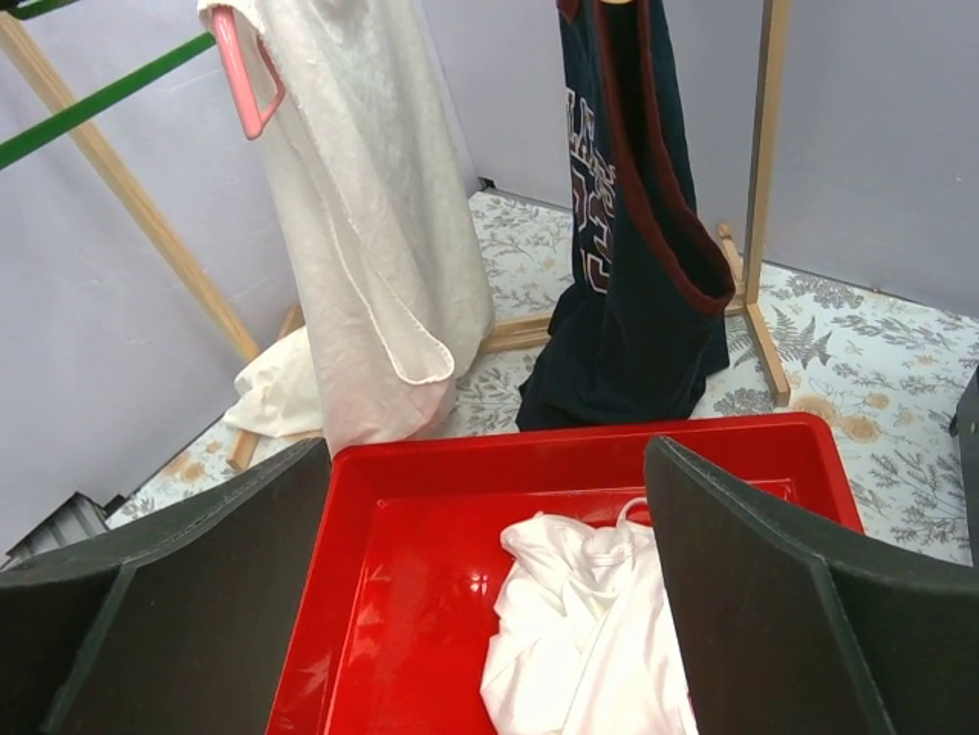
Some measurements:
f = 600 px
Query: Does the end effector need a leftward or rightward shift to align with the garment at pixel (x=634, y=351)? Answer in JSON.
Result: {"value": "right"}
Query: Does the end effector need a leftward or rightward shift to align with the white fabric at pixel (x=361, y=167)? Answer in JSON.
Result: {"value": "left"}
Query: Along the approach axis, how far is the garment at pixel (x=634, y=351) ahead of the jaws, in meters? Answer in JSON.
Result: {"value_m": 0.232}
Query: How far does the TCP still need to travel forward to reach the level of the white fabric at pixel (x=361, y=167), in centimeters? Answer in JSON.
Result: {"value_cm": 27.0}
